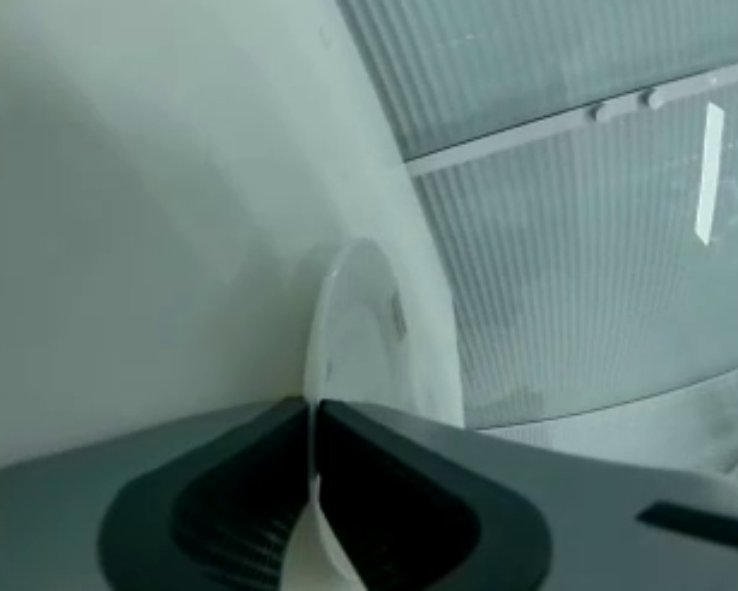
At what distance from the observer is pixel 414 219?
49.6 cm

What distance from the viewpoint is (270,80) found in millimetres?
169

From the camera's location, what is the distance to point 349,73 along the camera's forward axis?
33.6 centimetres

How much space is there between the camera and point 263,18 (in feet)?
0.559

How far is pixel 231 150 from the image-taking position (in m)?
0.131

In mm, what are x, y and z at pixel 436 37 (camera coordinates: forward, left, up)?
(462, -113, 381)

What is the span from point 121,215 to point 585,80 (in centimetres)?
67.0

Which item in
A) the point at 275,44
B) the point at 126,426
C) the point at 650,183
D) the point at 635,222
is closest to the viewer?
the point at 126,426

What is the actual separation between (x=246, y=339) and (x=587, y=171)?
27.56 inches

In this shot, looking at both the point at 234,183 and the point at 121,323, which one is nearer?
the point at 121,323

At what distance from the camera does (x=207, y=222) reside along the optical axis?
114mm

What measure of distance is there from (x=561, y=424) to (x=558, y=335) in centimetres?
51.2

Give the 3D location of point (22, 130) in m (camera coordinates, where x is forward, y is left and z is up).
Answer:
(0.054, 0.078, 0.035)

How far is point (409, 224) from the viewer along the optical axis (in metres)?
0.456

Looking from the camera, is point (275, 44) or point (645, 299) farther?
point (645, 299)

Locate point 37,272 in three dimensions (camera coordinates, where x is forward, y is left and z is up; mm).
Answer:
(60, 71, 2)

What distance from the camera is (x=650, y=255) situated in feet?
2.410

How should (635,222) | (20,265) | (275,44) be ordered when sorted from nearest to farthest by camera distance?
(20,265) → (275,44) → (635,222)

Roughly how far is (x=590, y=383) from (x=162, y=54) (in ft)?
4.373

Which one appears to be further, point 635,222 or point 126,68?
point 635,222

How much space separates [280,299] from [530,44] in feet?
1.863

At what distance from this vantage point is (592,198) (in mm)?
647

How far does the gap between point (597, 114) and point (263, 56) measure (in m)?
0.566
